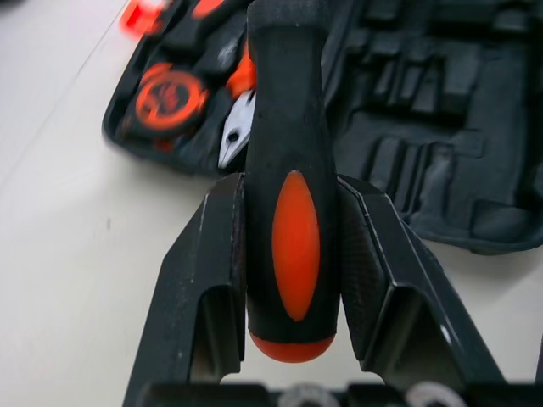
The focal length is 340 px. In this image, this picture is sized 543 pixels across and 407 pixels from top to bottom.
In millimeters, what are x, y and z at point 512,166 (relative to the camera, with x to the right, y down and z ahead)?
(149, -23, 203)

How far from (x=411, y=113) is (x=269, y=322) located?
0.20 meters

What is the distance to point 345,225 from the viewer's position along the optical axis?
0.246ft

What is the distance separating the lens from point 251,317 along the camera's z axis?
79 millimetres

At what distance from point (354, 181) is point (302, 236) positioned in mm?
21

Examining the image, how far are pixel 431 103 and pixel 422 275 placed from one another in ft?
0.68

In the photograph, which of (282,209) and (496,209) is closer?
(282,209)

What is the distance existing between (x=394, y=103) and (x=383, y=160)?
0.149 feet

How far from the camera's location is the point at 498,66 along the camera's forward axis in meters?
0.23

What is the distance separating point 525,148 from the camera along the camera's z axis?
204mm

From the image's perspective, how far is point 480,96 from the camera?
8.81 inches

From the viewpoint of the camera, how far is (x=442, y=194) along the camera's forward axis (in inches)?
7.96

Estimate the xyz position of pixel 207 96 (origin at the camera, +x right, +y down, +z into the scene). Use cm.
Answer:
(-4.8, -7.9, 24.4)

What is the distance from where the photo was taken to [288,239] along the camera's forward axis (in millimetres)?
74

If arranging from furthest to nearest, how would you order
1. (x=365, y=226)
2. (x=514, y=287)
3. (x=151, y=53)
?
1. (x=151, y=53)
2. (x=514, y=287)
3. (x=365, y=226)

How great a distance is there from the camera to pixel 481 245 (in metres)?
0.19

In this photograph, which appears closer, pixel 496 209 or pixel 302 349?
pixel 302 349

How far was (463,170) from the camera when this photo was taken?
8.16 inches

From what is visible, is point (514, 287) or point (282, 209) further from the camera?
point (514, 287)

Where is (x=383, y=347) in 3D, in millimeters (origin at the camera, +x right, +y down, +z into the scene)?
(21, 27, 62)

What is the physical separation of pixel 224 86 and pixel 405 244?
8.56 inches

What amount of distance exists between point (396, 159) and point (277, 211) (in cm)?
16.8

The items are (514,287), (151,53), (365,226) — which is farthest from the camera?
(151,53)
